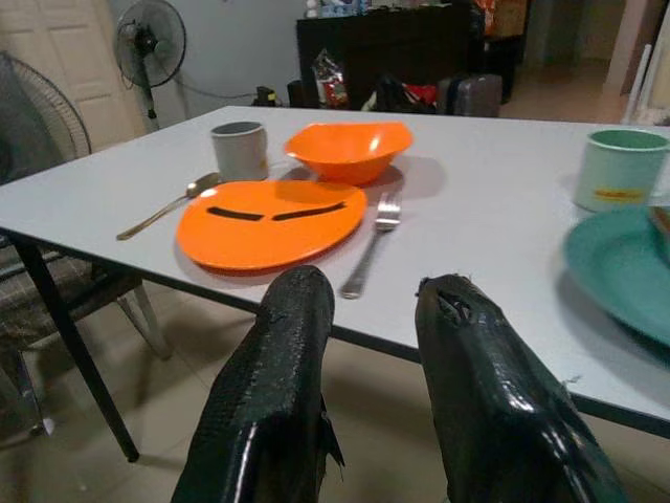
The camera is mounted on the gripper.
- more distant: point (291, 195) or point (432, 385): point (291, 195)
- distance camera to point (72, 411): 106.4 cm
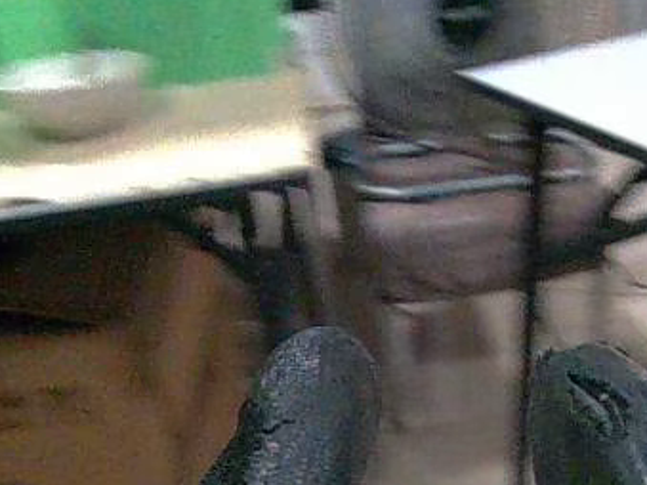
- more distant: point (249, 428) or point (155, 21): point (155, 21)
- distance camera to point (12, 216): 62.2 cm
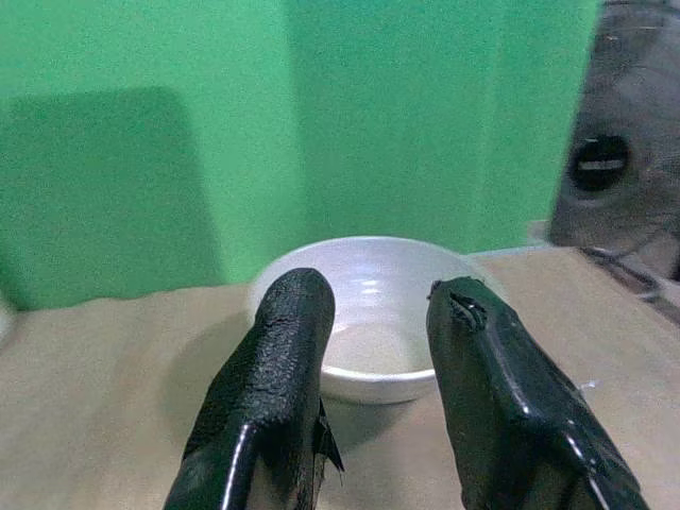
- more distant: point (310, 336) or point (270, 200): point (270, 200)
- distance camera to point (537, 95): 37.5 cm
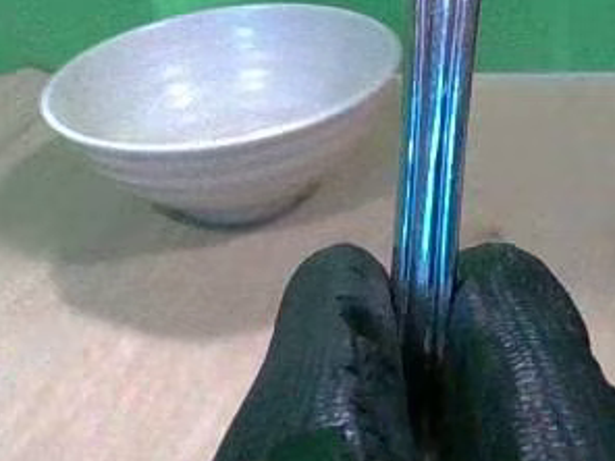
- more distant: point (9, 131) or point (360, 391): point (9, 131)
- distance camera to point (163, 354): 32.4 cm
